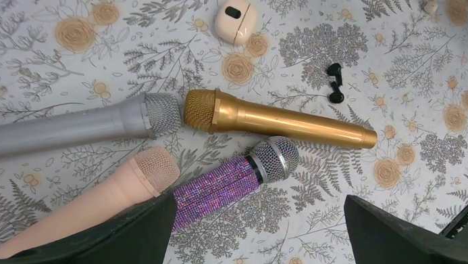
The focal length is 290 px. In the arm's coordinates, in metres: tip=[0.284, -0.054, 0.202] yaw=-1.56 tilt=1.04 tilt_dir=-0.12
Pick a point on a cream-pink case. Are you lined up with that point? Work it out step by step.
Cream-pink case: at (236, 19)
Spot straight below the gripper: (226, 205)
Error right in the image ≈ 0.006 m
Error up in the image ≈ 0.214 m
Image right, in the arm's axes = (cos(yaw), sin(yaw)) = (cos(-1.56), sin(-1.56)) = (0.011, -1.000)
Image up, in the arm's axes = (-sin(yaw), cos(yaw)) = (1.000, 0.011)
Move = error right × image right + error up × image up = 0.006 × (0.011, -1.000) + 0.214 × (1.000, 0.011) = (0.214, -0.004) m
New position = tip + move = (0.284, -0.054) + (0.214, -0.004) = (0.498, -0.058) m
Distance to move = √(0.214² + (-0.004)²) = 0.214 m
Lined up (within 0.02 m)? 0.214 ≥ 0.02, so no
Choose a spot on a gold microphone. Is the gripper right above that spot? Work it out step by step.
Gold microphone: at (216, 113)
Spot straight below the gripper: (226, 205)
Error right in the image ≈ -0.014 m
Error up in the image ≈ 0.093 m
Image right, in the arm's axes = (cos(yaw), sin(yaw)) = (cos(-1.56), sin(-1.56)) = (0.011, -1.000)
Image up, in the arm's axes = (-sin(yaw), cos(yaw)) = (1.000, 0.011)
Move = error right × image right + error up × image up = -0.014 × (0.011, -1.000) + 0.093 × (1.000, 0.011) = (0.093, 0.015) m
New position = tip + move = (0.284, -0.054) + (0.093, 0.015) = (0.377, -0.039) m
Distance to move = √(0.093² + 0.015²) = 0.094 m
Lined up (within 0.02 m)? 0.094 ≥ 0.02, so no
